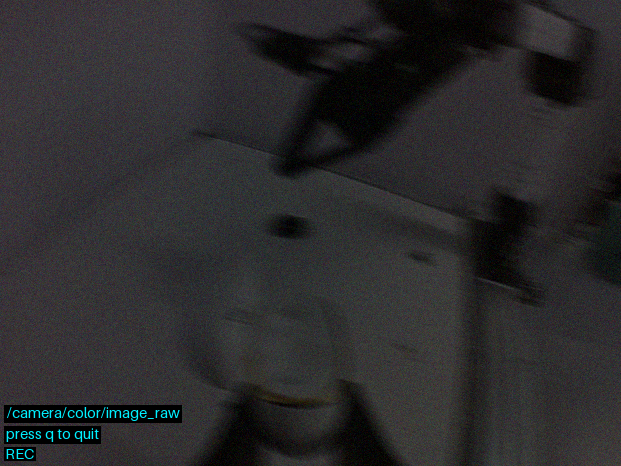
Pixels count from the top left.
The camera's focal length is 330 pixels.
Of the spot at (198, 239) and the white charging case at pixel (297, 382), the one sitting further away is the spot at (198, 239).
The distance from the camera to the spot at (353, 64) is 23.2 centimeters.
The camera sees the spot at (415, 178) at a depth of 78.7 centimeters.
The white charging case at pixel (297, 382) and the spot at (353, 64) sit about 23.3 centimeters from each other.
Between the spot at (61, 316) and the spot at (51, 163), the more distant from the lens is the spot at (51, 163).
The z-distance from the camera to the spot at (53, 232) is 50.8 centimeters.
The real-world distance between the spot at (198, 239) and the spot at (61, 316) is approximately 26.0 centimeters.
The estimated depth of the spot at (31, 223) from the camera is 45.1 centimeters.
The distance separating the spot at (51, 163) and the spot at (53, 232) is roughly 13.5 centimeters.
